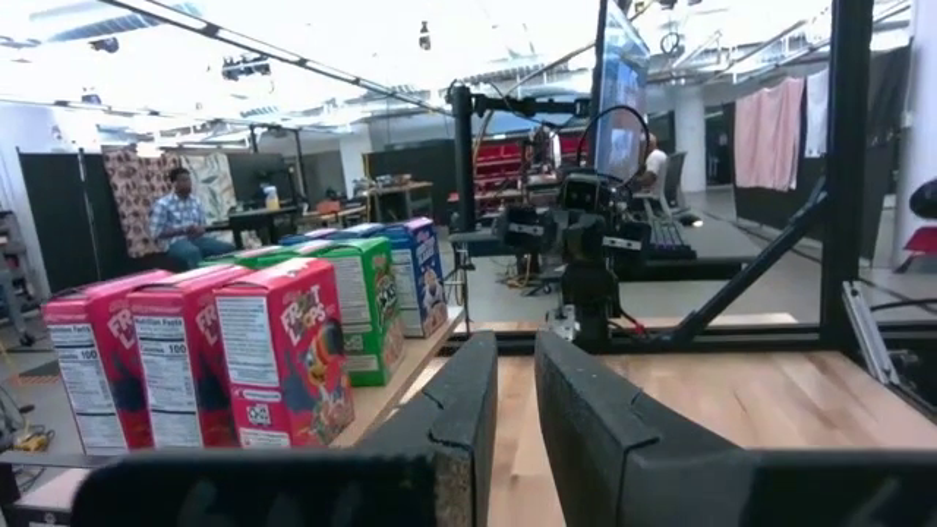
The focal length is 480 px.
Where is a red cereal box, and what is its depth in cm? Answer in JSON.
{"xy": [173, 312], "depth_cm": 28.4}
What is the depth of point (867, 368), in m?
0.640
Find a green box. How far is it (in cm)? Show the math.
Position in the image: (359, 256)
Edge pixels: (351, 241), (373, 385)
Apparent size = √((373 - 351)² + (385 - 241)²) = 146 px
Real size ≈ 12.6 cm
Depth = focal length × real size / apparent size = 480 × 12.6 / 146 = 41.4 cm
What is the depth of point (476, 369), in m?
0.083
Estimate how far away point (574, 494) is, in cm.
7.8
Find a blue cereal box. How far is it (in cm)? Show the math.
Position in the image: (412, 234)
Edge pixels: (404, 223), (432, 332)
Apparent size = √((432 - 404)² + (332 - 223)²) = 113 px
Real size ≈ 12.5 cm
Depth = focal length × real size / apparent size = 480 × 12.5 / 113 = 53.1 cm
